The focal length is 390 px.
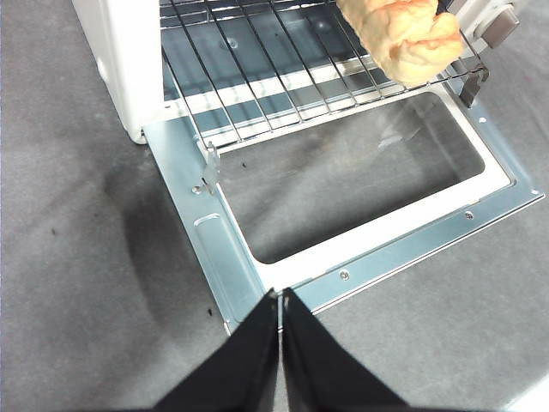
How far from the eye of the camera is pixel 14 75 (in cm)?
31.1

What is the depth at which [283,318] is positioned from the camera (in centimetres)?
9.9

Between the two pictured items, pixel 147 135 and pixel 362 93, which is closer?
pixel 147 135

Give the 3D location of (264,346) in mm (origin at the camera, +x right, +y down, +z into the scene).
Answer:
(-4, 30, 85)

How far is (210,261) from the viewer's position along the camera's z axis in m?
0.25

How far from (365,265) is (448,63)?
0.509 feet

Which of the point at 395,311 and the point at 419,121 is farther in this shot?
the point at 419,121

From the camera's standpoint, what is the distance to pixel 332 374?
7.4cm

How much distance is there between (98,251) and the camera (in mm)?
272

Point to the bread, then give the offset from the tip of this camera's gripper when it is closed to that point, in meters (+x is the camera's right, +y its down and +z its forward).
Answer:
[407, 33], offset (0.086, -0.148, 0.146)

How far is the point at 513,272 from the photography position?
351 millimetres

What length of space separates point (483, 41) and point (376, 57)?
0.17 meters

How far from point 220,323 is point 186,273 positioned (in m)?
0.04

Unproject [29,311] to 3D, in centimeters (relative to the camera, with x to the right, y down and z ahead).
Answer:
(-15.9, 6.6, 24.8)

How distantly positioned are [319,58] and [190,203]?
19.6 centimetres

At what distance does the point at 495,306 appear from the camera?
33.2 cm

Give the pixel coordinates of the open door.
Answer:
(377, 257)

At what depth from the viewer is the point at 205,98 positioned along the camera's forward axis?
284 millimetres

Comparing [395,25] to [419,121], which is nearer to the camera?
[395,25]
